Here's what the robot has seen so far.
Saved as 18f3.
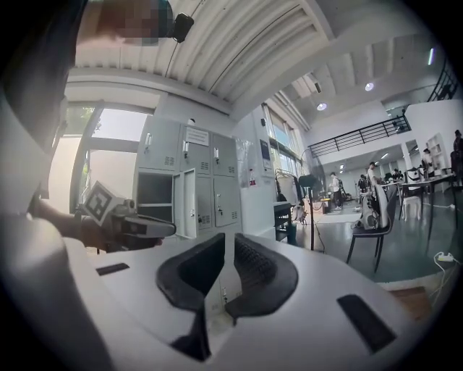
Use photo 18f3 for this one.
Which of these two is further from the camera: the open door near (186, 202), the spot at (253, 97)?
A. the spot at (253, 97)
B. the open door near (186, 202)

A

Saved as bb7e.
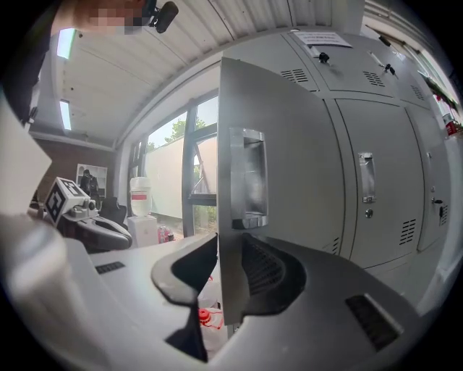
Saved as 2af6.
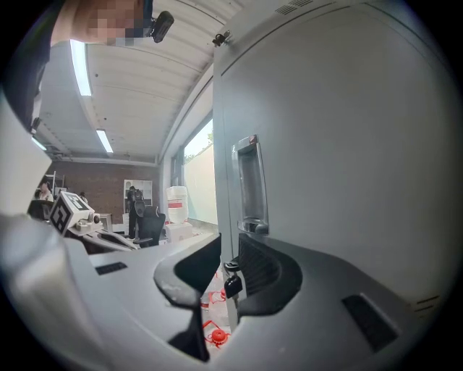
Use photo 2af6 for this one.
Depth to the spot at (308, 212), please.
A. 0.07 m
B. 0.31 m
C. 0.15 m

A

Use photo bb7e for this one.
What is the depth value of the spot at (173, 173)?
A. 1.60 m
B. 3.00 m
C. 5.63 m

A

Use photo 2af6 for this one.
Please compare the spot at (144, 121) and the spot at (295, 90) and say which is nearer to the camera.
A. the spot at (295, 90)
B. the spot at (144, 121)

A

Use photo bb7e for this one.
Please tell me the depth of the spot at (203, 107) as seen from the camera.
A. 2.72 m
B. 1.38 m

B

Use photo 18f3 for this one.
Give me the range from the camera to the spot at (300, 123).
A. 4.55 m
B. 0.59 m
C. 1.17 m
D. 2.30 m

A

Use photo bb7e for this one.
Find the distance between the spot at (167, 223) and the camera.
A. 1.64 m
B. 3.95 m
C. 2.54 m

A

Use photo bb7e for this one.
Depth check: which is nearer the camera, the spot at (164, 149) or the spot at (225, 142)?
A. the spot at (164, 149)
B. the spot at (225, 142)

B

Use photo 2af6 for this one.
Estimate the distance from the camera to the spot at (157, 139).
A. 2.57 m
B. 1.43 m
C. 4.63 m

A

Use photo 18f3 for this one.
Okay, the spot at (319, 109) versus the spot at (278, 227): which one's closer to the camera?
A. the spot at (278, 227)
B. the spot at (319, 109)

A

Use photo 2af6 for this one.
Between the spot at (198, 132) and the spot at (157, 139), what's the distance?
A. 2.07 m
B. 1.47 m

B

